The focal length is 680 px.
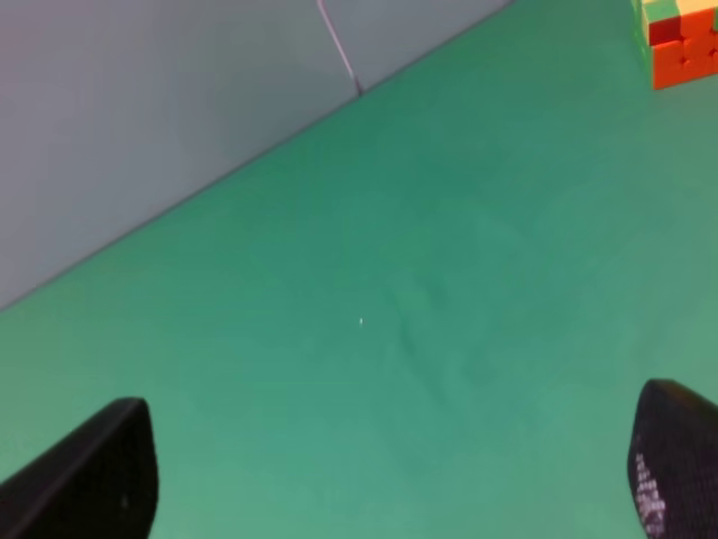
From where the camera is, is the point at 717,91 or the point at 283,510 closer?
the point at 283,510

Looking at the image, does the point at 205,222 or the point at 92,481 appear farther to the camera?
the point at 205,222

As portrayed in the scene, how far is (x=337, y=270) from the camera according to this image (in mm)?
468

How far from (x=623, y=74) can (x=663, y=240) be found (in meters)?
0.14

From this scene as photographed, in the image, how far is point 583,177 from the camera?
1.452 feet

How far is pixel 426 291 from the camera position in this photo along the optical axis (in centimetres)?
43.4

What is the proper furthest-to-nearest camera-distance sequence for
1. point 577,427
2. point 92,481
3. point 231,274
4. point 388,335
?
point 231,274 → point 388,335 → point 577,427 → point 92,481

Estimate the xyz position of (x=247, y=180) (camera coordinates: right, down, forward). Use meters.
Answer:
(-0.090, -0.069, 0.551)

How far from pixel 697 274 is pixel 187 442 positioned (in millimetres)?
318

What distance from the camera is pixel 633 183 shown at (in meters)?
0.43

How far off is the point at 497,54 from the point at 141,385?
36.1cm

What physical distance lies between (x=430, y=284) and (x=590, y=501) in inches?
6.22

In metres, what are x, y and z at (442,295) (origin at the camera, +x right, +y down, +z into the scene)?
(0.053, 0.019, 0.428)

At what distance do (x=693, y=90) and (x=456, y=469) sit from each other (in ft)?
0.96

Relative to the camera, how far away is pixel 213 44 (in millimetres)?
494

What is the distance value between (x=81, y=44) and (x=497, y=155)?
29.1cm

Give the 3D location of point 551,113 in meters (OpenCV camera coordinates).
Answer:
(0.135, -0.107, 0.482)

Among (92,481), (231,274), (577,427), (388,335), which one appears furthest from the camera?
(231,274)

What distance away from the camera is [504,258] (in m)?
0.43

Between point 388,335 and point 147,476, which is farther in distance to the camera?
point 388,335

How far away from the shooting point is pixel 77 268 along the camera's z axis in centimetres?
56.3

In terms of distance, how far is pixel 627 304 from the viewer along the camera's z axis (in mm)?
386

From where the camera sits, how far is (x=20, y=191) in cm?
51.4
